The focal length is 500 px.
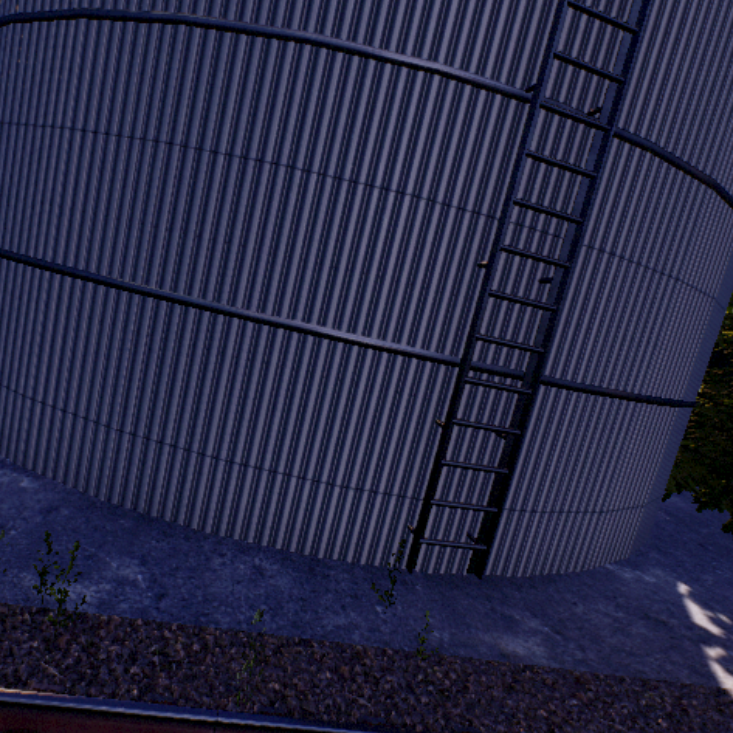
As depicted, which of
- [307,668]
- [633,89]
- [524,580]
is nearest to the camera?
[307,668]

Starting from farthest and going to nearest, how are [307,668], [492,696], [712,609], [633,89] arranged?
1. [712,609]
2. [633,89]
3. [492,696]
4. [307,668]

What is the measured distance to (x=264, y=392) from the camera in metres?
5.91

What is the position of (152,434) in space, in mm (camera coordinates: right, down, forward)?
(-2712, 865, 6021)

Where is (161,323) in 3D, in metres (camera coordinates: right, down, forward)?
(-2.52, -0.53, 5.87)

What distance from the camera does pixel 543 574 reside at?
750 centimetres

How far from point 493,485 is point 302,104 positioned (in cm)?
503

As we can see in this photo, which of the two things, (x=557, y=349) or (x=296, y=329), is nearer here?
(x=296, y=329)

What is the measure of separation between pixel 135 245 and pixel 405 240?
325cm

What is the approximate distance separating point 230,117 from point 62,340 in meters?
3.54

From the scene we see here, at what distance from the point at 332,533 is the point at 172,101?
18.2 ft

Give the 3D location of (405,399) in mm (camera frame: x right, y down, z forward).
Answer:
(447, 404, 6139)

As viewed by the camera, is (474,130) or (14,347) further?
(14,347)

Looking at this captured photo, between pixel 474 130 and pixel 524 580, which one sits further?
pixel 524 580

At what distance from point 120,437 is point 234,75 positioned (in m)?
4.55

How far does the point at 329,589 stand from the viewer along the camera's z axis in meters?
5.62

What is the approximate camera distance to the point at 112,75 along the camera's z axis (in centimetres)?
575

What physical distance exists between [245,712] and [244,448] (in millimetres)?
3096

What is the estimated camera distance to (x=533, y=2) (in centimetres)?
569

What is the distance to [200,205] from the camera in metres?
5.68

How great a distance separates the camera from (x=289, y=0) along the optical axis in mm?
5390

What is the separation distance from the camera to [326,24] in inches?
213

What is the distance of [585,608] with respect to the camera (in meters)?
6.83
